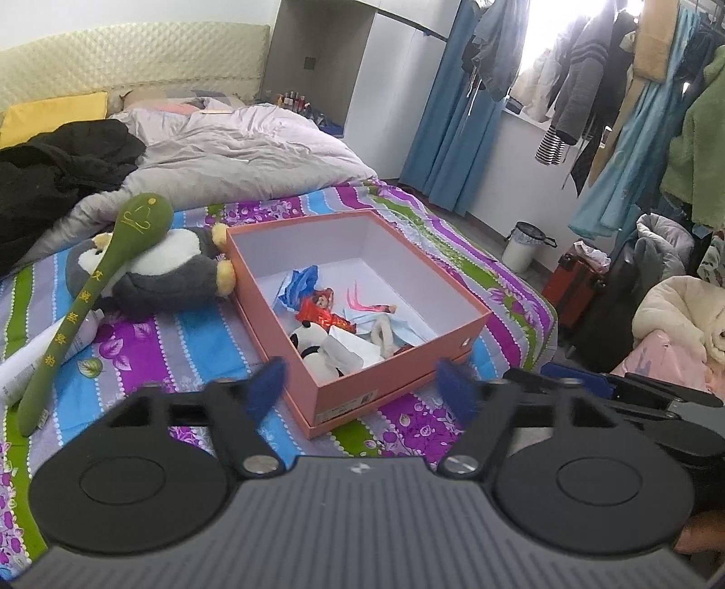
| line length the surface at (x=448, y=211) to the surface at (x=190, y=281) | 94.4 inches |
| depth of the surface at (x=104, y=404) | 13.6 inches |
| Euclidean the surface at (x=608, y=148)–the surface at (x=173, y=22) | 86.0 inches |
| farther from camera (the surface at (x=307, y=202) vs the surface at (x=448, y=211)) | The surface at (x=448, y=211) |
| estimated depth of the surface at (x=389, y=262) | 27.3 inches |
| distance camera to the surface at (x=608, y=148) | 37.5 inches |
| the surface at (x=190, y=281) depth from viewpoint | 18.4 inches |
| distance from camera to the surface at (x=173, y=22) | 47.9 inches |
